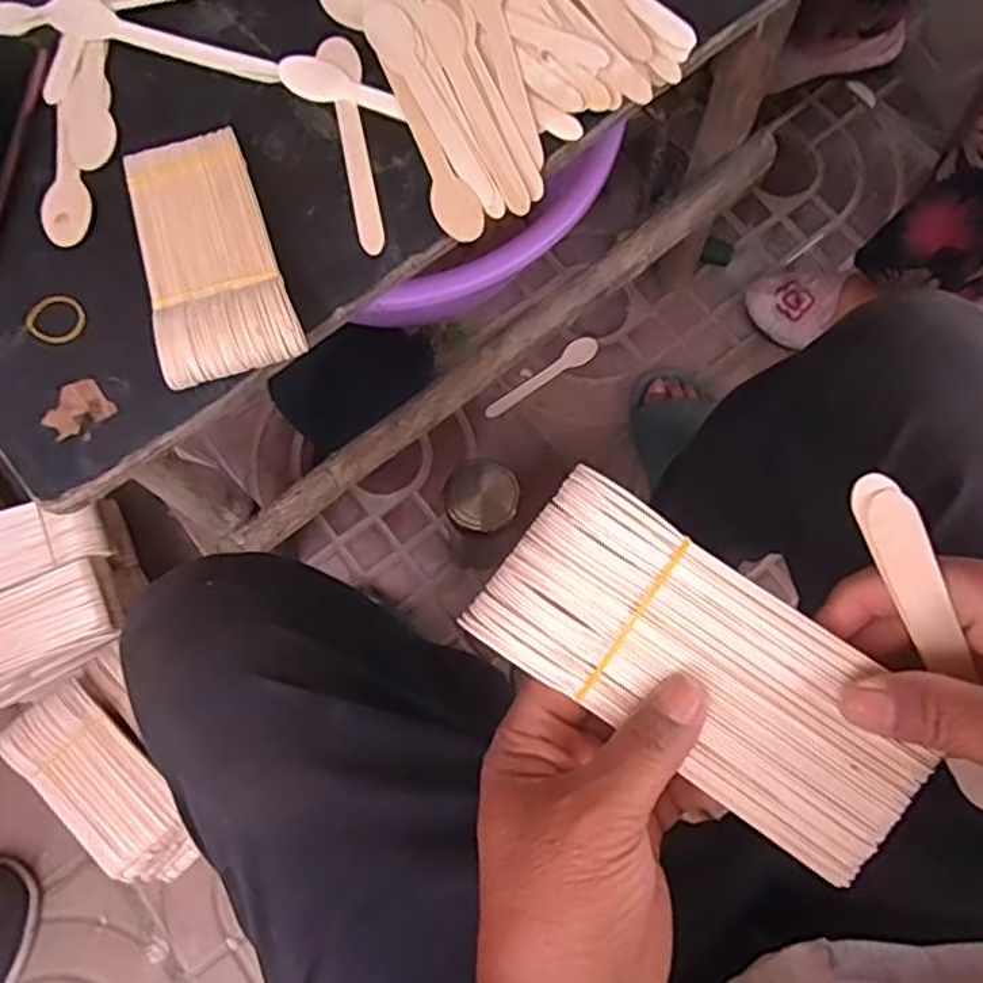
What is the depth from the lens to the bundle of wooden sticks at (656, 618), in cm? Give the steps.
Opposite edges: (517, 542), (905, 810)
Real span parallel to the image plane ≈ 16.5 cm
Span in pixels = √((905 − 517)² + (810 − 542)²) = 472 px
Focal length ≈ 770 px
Distance from the camera = focal length × real span ÷ span in pixels = 770 × 16.5 ÷ 472 = 26.9 cm
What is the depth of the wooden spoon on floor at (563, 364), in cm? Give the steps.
Opposite edges: (489, 419), (596, 339)
Real span parallel to the image plane ≈ 15.6 cm
Span in pixels = √((596 − 489)² + (419 − 339)²) = 134 px
Distance from the camera = focal length × real span ÷ span in pixels = 770 × 15.6 ÷ 134 = 89.6 cm
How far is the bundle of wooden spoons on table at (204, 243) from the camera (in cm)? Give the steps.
Opposite edges: (173, 142), (239, 375)
Real span parallel to the image plane ≈ 14.3 cm
Span in pixels = √((239 − 173)² + (375 − 142)²) = 242 px
Distance from the camera = focal length × real span ÷ span in pixels = 770 × 14.3 ÷ 242 = 45.5 cm
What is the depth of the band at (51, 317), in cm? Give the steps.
Opposite edges: (23, 320), (87, 320)
Real span parallel to the image plane ≈ 3.8 cm
Span in pixels = 87 − 23 = 64 px
Distance from the camera = focal length × real span ÷ span in pixels = 770 × 3.8 ÷ 64 = 45.7 cm
